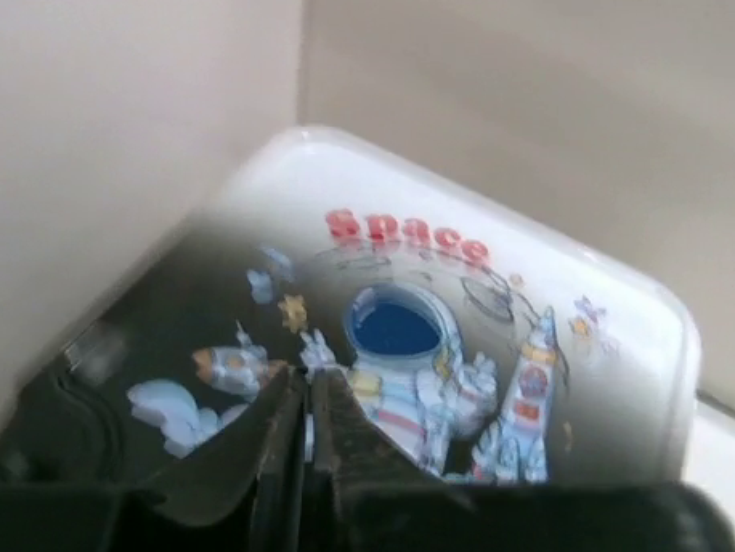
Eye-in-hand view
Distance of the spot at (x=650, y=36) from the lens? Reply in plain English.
571 mm or so.
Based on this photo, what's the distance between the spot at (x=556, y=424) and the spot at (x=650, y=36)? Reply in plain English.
374 mm or so.
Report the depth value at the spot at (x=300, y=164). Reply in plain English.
The depth is 543 mm.
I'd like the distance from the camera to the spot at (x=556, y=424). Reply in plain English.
That's 392 mm.
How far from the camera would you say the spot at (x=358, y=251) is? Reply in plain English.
477 mm, roughly.
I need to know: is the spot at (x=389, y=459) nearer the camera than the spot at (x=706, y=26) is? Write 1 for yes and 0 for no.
1
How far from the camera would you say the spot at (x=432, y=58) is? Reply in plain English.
682 mm from the camera.
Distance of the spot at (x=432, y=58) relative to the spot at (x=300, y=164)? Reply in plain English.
It comes to 231 mm.
